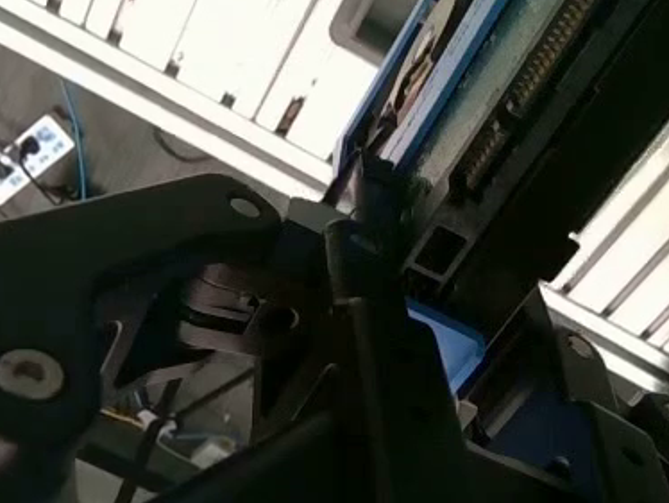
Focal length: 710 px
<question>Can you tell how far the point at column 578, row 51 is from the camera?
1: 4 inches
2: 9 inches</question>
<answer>1</answer>
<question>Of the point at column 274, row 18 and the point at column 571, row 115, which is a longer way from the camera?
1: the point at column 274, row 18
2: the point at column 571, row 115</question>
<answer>1</answer>
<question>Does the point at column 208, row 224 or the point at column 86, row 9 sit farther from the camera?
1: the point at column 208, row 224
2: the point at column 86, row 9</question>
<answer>2</answer>
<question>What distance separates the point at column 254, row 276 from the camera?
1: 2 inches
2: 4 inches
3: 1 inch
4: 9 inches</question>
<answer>2</answer>
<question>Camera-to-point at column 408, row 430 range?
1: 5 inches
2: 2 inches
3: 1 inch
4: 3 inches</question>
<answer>4</answer>
